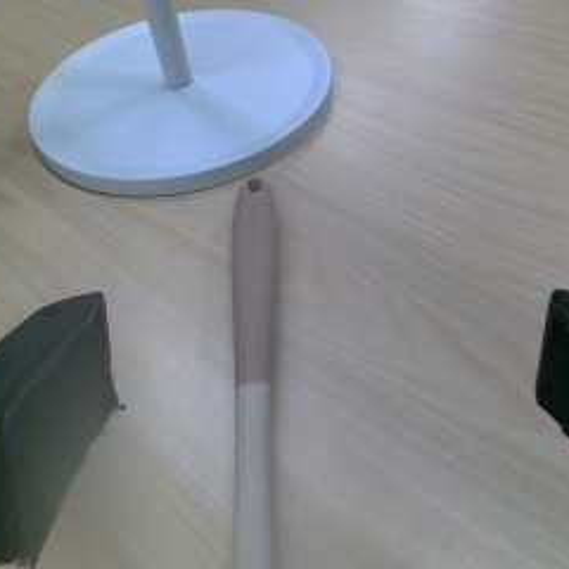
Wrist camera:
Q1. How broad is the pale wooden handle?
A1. about 2.0 cm

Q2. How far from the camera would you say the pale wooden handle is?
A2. about 26.3 cm

